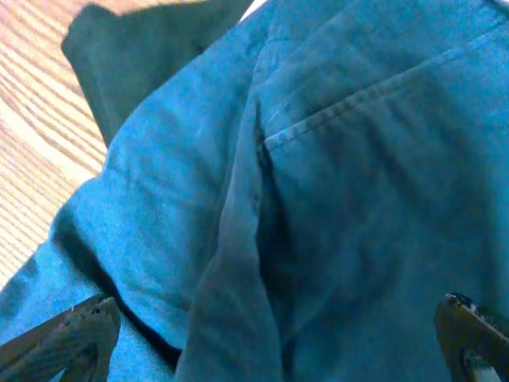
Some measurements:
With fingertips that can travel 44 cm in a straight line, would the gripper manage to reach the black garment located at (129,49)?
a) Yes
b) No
a
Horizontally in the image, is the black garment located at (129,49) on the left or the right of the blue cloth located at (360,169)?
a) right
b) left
b
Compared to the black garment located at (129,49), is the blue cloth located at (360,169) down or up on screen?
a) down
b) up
a
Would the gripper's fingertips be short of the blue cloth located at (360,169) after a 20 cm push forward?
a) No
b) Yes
a
